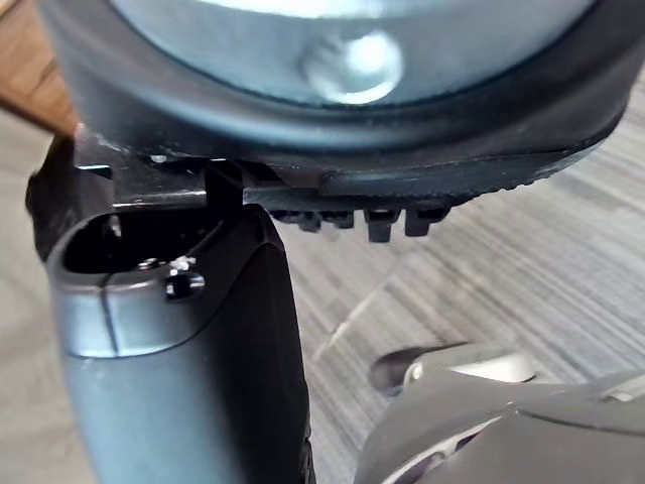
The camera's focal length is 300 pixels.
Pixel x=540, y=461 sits 117 millimeters from the camera.
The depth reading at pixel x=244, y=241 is 64 millimeters.
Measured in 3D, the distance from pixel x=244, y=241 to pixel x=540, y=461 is 142 millimeters.
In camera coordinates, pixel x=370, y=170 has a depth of 64 millimeters.
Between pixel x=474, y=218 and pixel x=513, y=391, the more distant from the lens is pixel x=474, y=218.
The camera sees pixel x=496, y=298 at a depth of 533 millimeters.
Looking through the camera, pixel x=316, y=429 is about 592 millimeters away.
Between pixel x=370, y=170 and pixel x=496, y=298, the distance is 559 millimeters.
